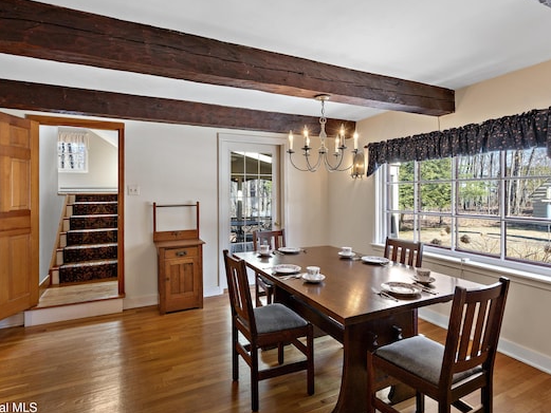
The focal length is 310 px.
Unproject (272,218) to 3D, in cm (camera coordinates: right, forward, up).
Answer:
(-5, 469, -18)

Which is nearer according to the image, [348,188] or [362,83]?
[362,83]

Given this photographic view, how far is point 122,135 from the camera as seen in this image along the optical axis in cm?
364

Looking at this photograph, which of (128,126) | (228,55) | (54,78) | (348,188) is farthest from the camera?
(348,188)

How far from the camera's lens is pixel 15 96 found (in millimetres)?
2637

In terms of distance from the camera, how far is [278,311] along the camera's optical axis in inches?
90.3

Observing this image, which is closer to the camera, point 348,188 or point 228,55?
point 228,55

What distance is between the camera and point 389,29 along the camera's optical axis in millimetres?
1925

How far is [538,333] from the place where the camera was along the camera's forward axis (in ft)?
8.20

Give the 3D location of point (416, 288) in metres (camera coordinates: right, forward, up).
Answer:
(0.86, 1.90, -0.50)

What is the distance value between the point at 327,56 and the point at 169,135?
7.81ft

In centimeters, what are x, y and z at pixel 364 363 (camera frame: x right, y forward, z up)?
(54, 191, -96)

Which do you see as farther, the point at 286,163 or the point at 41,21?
the point at 286,163

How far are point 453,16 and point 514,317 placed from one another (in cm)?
243

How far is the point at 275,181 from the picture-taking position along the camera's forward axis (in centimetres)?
468

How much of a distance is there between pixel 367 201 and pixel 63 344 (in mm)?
3716

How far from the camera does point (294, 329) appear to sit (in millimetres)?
2103

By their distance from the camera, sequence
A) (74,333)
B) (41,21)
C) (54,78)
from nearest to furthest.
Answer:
(41,21) < (54,78) < (74,333)

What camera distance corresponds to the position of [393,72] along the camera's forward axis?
2.61m

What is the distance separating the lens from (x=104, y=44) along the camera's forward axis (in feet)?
5.71

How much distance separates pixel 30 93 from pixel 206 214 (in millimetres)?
2231

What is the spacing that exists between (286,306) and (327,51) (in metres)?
1.98

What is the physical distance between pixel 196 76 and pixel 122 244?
249 centimetres
